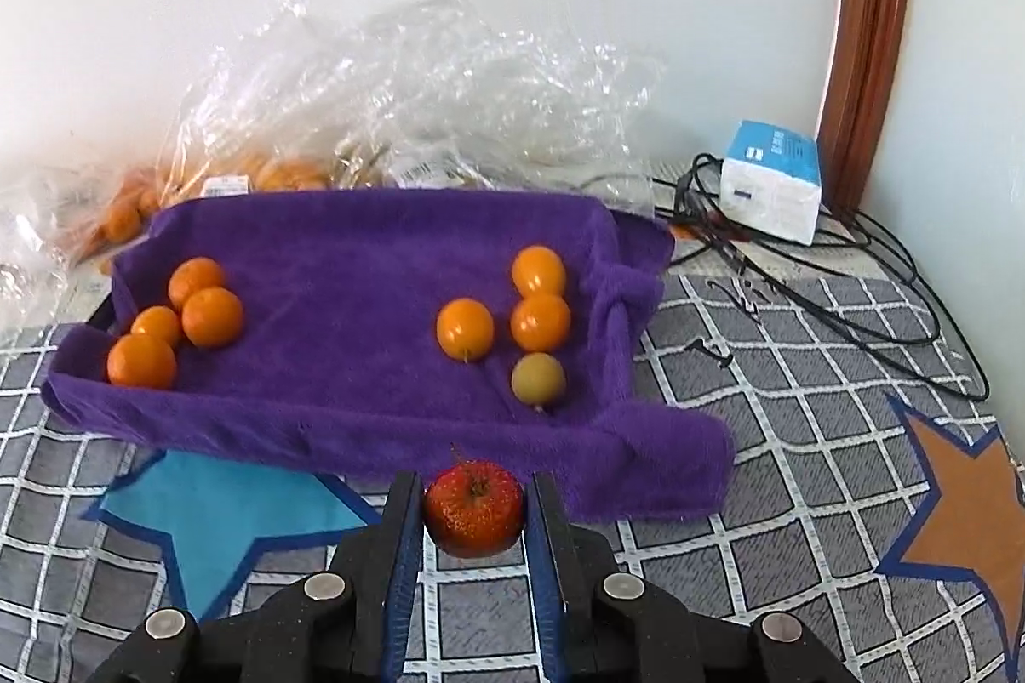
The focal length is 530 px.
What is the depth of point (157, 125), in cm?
44.6
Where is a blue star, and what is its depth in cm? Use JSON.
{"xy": [226, 524], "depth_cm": 22.1}
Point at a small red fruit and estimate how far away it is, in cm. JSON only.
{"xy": [474, 509], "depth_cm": 11.0}
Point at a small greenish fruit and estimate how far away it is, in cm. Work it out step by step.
Pixel: (538, 379)
Edges: (513, 391), (562, 367)
Apparent size = √((562 − 513)² + (391 − 367)²) = 55 px
Physical size ≈ 2.6 cm
Depth = focal length × physical size ÷ apparent size = 530 × 2.6 ÷ 55 = 25.1 cm
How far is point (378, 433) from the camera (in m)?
0.218
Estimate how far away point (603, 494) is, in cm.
21.2
